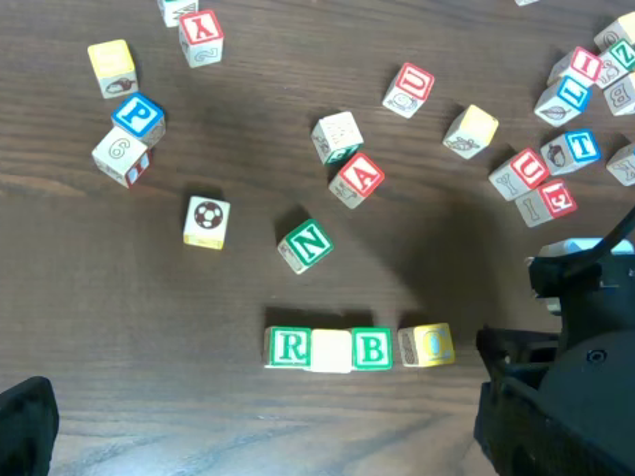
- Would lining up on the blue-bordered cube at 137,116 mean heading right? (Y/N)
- N.
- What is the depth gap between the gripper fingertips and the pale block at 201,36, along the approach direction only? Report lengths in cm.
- 33.3 cm.
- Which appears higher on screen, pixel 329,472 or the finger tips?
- The finger tips.
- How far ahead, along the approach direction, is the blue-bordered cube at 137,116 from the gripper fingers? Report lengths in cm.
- 27.6 cm.
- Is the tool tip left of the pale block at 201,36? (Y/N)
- N.
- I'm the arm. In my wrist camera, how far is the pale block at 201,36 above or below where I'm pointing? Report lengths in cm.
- Up: 6.8 cm.
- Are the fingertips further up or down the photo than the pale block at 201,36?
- Down.
